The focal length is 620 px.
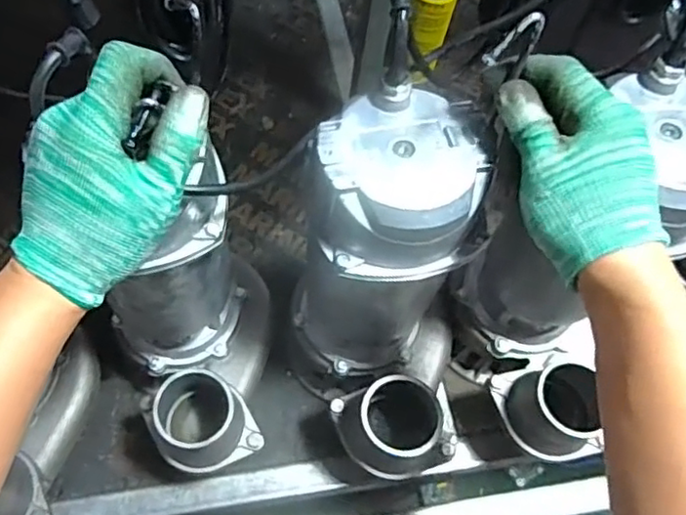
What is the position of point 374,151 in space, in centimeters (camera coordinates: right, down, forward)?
(2.0, -7.0, 41.3)

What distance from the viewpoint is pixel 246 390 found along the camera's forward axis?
2.100 ft

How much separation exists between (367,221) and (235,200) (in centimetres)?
46.0

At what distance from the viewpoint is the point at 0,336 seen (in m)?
0.295

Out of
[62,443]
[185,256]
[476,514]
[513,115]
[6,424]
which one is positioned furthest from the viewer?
[476,514]

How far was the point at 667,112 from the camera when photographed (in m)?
0.449

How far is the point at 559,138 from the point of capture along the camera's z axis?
0.374 metres

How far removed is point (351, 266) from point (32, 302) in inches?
8.38

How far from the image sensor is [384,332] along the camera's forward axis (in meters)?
0.588

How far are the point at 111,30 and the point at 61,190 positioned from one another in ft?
0.711

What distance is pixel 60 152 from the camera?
296 mm

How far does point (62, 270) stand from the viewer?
1.025 feet

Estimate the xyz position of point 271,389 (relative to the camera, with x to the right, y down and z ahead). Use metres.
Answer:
(-0.084, 0.153, 0.710)

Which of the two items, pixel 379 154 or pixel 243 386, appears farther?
pixel 243 386

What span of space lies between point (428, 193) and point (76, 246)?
0.219 m

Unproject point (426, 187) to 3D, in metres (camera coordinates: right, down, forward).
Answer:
(0.054, -0.046, 0.408)

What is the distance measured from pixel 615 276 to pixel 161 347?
0.439m

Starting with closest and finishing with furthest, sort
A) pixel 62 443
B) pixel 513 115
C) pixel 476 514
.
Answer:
pixel 513 115, pixel 62 443, pixel 476 514

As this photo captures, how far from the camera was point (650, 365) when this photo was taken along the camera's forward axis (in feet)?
1.124

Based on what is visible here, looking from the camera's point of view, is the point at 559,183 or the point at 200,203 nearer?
the point at 559,183

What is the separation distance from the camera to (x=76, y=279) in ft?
1.037

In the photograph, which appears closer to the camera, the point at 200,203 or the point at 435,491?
the point at 200,203

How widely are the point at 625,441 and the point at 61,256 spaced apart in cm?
32.1
